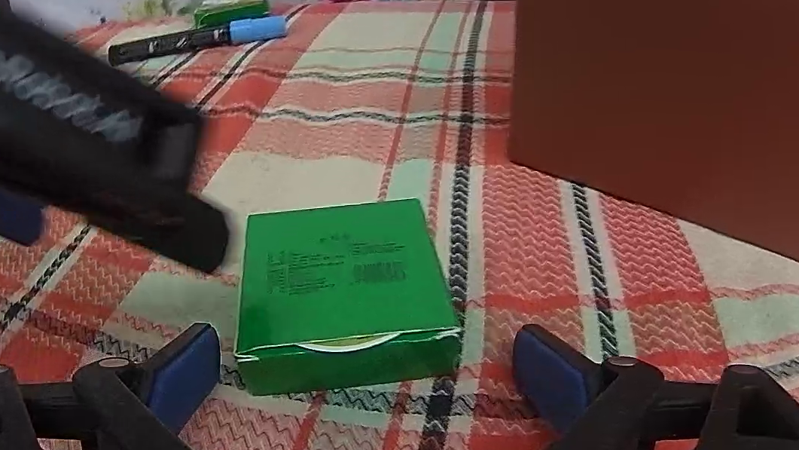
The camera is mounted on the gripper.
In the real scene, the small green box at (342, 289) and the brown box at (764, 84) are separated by 146 mm, point to point.
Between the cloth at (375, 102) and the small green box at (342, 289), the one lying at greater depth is the cloth.
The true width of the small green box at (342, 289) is 56 mm.
